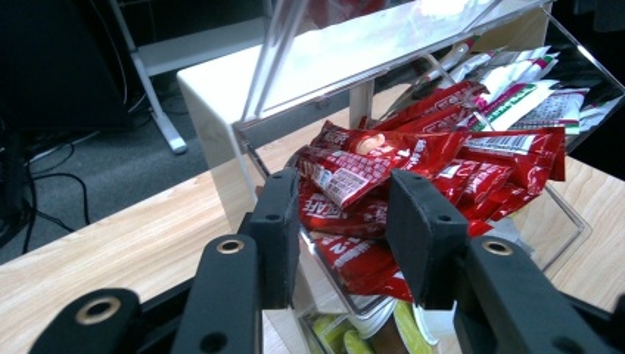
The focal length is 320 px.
The surface at <432, 77> is less than 50 cm from camera, true? -> Yes
What distance is the surface at <366, 208> from the camera at? Use centimetres. -> 13.3 cm
How far is the surface at <161, 93> from me, looking through this camera? Use centimetres. -> 198.9 cm
Say the depth of the surface at <75, 137>. Use centimetres. -> 165.0 cm
depth check: the surface at <134, 278> beyond the surface at <565, 196>? -> No
Please tell me the depth of the surface at <192, 134> as seen from the camera. Use centimetres. -> 165.3 cm
Tell me how far it is between the surface at <161, 93> and the surface at <366, 208>. Use centimetres. -> 216.0 cm
